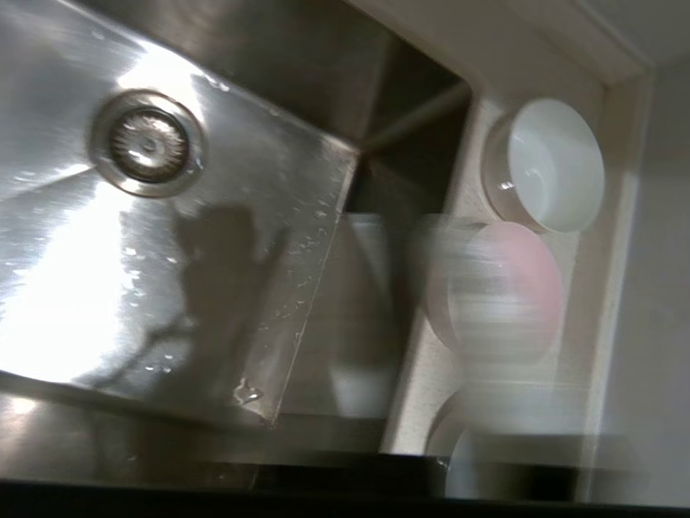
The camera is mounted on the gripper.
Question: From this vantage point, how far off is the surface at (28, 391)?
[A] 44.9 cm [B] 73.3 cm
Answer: A

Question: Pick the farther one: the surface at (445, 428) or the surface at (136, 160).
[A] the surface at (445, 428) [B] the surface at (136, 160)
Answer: B

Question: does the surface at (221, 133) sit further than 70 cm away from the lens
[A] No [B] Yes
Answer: A

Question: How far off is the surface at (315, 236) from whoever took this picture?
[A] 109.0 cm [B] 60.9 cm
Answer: B

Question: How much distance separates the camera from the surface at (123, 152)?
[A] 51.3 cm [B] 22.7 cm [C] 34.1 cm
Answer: A

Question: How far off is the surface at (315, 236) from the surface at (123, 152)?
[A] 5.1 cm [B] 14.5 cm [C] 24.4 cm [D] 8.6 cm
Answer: C

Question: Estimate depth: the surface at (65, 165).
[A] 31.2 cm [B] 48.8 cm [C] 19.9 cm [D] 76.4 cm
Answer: B

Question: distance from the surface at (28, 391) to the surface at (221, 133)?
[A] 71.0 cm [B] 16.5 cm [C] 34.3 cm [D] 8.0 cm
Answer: C

